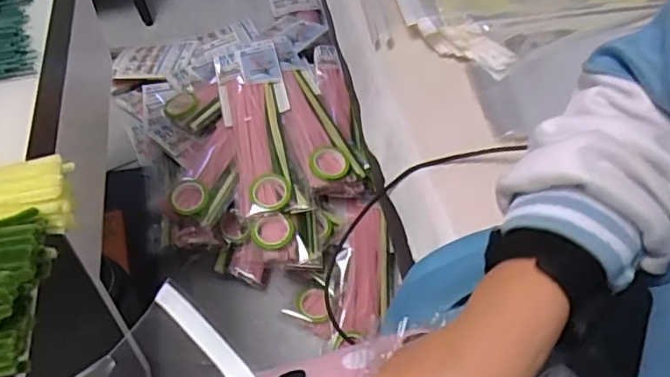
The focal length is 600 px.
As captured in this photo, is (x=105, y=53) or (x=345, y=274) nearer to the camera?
(x=345, y=274)

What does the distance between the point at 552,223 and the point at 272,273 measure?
2.131 ft

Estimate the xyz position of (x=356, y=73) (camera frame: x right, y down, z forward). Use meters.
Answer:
(0.027, -0.154, 0.808)

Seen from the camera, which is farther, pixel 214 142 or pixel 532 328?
pixel 214 142

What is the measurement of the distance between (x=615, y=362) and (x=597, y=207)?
86mm

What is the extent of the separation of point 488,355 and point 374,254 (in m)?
0.58

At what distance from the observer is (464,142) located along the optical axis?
0.66 meters

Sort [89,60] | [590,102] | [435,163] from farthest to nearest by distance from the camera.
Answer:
[89,60], [435,163], [590,102]

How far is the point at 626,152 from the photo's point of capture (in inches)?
13.69

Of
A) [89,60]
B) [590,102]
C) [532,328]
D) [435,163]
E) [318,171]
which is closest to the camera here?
[532,328]

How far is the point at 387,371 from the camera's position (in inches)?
13.91

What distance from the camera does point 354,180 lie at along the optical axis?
915 mm

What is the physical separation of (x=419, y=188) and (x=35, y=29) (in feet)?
1.39

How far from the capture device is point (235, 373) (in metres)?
0.29

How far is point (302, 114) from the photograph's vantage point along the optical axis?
97.4 cm

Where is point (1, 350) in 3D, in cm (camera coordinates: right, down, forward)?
(-18.0, 8.7, 31.1)

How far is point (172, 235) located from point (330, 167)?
26.8 cm

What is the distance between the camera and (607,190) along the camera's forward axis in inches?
13.92

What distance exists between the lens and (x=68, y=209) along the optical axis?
1.248 ft

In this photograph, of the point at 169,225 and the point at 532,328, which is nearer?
the point at 532,328

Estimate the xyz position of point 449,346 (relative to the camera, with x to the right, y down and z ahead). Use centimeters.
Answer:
(6.5, 9.0, 34.9)

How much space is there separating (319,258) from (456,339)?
498mm

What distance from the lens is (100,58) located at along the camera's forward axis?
1203 mm
